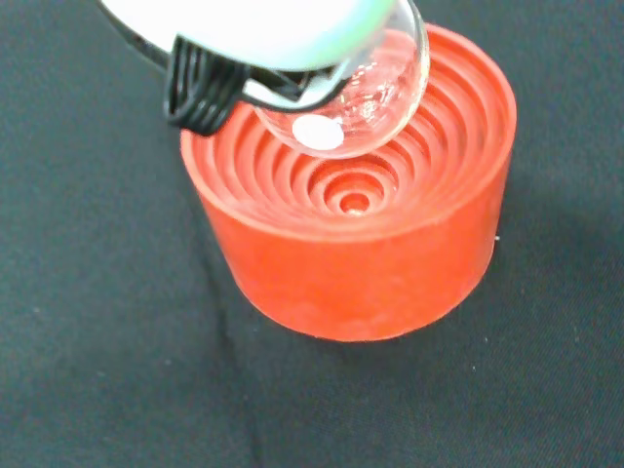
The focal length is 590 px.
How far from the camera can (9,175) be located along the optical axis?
0.24 m

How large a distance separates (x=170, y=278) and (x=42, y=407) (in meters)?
0.05

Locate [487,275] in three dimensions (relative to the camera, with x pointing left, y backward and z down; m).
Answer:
(-0.055, -0.192, 0.013)

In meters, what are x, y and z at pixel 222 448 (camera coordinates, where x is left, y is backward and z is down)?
(0.026, -0.169, 0.060)

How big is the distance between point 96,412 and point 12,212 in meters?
0.10

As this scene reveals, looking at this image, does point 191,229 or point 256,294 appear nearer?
point 256,294

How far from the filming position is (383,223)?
150 millimetres

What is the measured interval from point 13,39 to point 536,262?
0.875ft

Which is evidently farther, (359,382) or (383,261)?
(359,382)

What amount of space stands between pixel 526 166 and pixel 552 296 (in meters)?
0.05

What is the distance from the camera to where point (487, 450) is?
0.16 meters

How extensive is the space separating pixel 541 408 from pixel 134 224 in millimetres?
149

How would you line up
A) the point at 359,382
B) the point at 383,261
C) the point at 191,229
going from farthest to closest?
the point at 191,229, the point at 359,382, the point at 383,261

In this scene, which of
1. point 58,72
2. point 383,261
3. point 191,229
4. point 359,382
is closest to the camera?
point 383,261

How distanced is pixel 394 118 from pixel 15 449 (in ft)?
0.47

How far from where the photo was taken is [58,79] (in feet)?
0.90

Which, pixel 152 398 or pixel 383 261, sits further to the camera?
pixel 152 398

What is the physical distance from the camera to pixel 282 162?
0.19 meters

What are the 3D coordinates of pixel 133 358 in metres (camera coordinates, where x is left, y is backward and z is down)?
(0.057, -0.188, 0.039)

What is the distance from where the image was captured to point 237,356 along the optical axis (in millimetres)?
185

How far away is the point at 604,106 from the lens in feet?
0.76

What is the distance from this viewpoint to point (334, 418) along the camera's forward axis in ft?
0.56

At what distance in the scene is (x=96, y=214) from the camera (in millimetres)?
225
